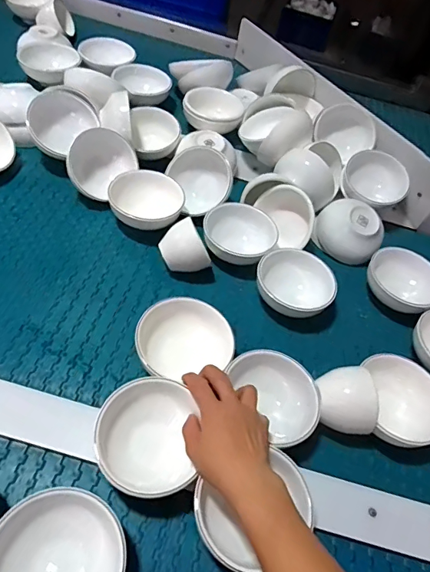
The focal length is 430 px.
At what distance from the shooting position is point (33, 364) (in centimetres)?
51.2

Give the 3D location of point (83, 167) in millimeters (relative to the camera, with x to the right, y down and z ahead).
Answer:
(-210, -189, 690)

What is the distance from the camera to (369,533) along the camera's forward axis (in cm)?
45.9

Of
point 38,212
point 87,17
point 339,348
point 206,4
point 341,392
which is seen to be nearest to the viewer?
point 341,392

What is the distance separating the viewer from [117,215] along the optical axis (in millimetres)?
668

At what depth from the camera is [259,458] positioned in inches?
15.34

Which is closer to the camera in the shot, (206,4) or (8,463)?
(8,463)

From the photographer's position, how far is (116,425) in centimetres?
45.7

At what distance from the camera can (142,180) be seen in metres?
0.675

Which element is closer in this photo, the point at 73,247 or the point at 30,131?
the point at 73,247

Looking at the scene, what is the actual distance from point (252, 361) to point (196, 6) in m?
1.355

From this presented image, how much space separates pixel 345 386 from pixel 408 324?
0.211 metres

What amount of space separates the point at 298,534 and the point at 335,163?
62.4 centimetres

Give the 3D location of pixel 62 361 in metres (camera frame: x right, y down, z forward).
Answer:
(-0.184, 0.091, 0.522)

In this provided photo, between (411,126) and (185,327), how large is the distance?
2.599 ft

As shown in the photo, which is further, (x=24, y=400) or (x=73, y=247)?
(x=73, y=247)

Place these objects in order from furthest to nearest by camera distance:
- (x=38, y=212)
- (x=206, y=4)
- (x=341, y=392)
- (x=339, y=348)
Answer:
(x=206, y=4)
(x=38, y=212)
(x=339, y=348)
(x=341, y=392)

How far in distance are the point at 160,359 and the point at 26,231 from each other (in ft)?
0.971

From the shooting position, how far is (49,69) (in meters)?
0.860

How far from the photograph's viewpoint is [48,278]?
1.955ft

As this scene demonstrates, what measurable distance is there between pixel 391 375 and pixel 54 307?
45.3 cm

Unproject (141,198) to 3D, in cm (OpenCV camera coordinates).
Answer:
(-11.4, -13.5, 67.0)

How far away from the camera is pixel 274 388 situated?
1.658 feet
